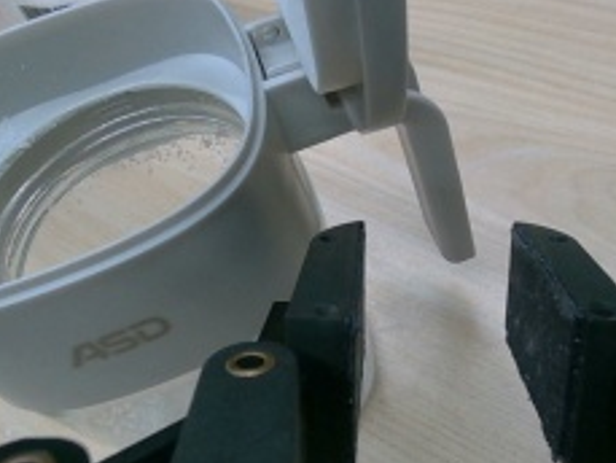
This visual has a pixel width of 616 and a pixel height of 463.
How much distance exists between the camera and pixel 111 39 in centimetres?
13.7

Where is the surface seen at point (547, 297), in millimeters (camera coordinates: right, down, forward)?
(34, 9, 79)

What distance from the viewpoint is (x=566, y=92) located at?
0.733 feet

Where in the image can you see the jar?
[65, 219]

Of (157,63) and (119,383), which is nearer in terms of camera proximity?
(119,383)

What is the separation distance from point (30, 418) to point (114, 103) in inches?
4.55

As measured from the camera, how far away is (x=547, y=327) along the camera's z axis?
0.079m

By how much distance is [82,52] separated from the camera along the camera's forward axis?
0.455 feet

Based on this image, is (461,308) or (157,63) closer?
(157,63)

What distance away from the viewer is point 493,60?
0.804 feet

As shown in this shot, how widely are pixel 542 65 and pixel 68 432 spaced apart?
22.2 cm

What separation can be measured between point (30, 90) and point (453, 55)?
0.577ft

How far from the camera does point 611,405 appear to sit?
7.1 centimetres

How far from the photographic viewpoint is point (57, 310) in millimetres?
95

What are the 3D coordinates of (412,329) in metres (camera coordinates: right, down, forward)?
(0.034, 0.031, 0.183)

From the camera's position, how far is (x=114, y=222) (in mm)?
234

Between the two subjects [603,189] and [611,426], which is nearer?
[611,426]

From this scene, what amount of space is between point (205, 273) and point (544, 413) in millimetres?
60
